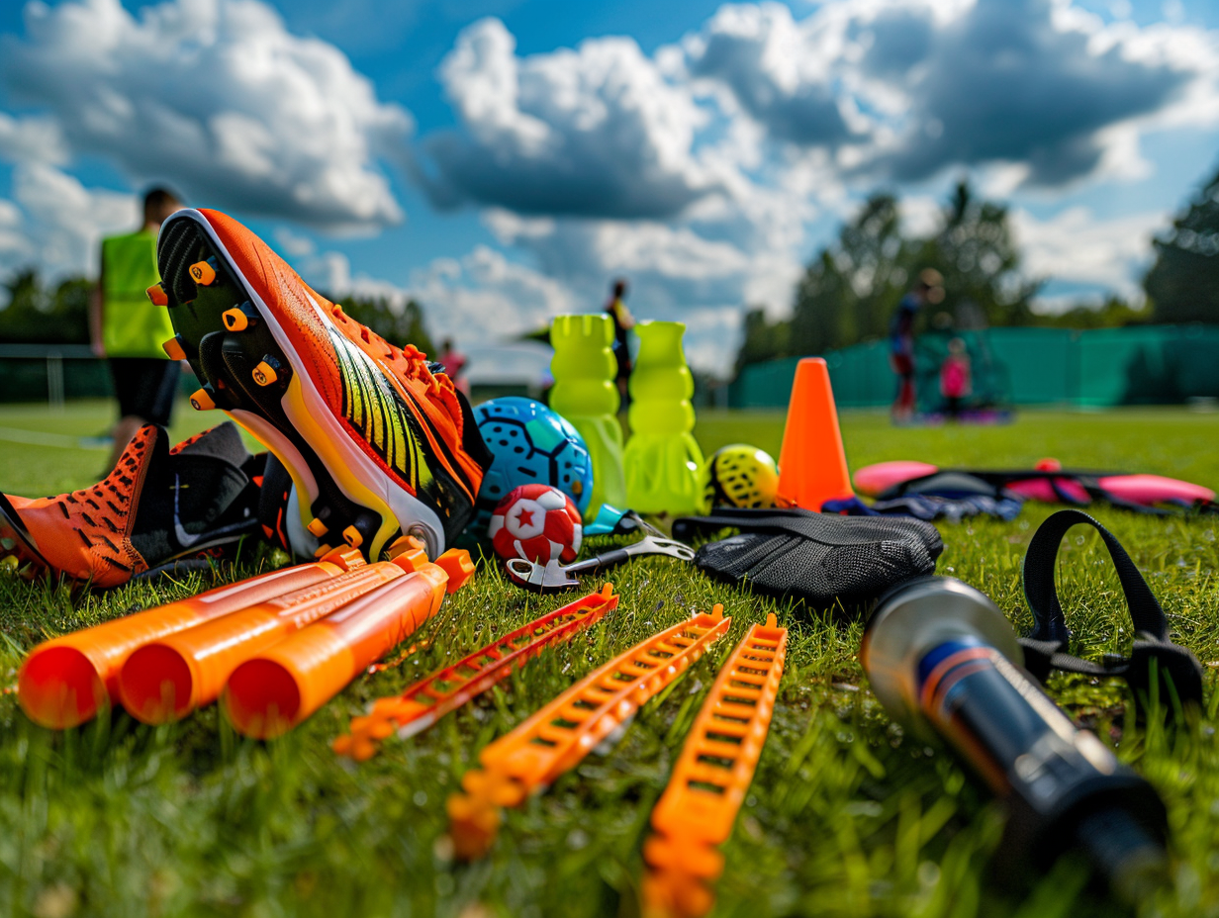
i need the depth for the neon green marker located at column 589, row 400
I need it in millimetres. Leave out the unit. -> 984
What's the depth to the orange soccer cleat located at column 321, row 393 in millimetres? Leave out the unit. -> 594
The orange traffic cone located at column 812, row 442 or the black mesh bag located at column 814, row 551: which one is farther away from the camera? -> orange traffic cone
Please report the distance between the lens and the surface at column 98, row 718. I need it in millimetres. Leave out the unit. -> 393
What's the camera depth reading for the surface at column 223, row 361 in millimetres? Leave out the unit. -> 574
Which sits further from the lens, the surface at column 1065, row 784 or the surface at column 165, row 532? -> surface at column 165, row 532
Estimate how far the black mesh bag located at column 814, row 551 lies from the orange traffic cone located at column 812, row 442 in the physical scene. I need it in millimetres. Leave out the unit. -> 405
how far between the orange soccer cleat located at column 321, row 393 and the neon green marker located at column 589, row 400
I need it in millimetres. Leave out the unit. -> 430
